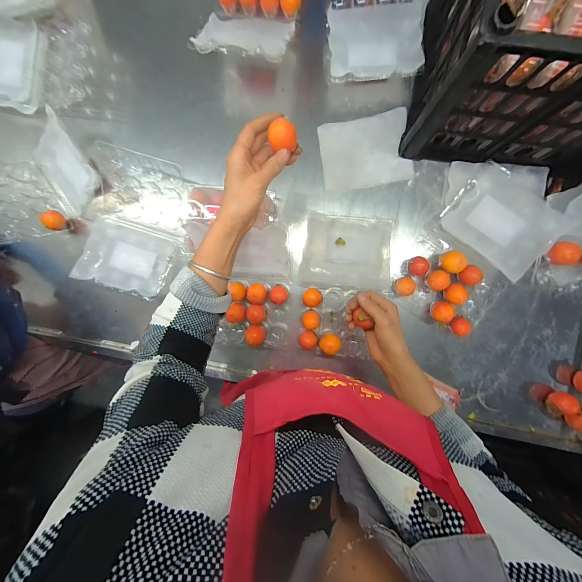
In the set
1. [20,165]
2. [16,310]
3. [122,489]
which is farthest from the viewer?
[20,165]

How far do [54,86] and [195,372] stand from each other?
0.755 meters

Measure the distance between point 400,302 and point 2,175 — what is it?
93.9cm

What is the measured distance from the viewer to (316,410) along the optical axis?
253 millimetres

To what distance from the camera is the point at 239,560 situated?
152mm

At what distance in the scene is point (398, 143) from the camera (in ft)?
1.874

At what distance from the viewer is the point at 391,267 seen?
56.5 centimetres

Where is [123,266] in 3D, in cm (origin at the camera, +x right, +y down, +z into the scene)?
(-39.3, -5.7, 61.3)

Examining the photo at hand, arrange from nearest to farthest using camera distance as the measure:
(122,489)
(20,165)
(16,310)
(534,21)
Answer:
(122,489), (534,21), (16,310), (20,165)

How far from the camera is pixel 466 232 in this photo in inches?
21.61

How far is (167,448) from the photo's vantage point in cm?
20.9

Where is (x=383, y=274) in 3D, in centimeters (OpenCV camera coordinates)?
(20.8, -3.7, 58.8)

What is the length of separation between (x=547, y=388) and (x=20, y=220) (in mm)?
1210

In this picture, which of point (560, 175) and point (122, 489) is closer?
point (122, 489)

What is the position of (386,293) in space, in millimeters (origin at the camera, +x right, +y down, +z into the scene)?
(210, 6, 576)

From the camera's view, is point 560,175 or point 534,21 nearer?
point 534,21

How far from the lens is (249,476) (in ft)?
0.668

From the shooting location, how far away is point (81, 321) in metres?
0.630

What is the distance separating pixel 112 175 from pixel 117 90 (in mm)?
266

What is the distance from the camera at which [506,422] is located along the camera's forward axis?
0.574 meters

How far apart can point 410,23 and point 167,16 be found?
1.790 feet

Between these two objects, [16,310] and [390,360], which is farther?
[16,310]

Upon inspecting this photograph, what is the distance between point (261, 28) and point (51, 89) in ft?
1.637
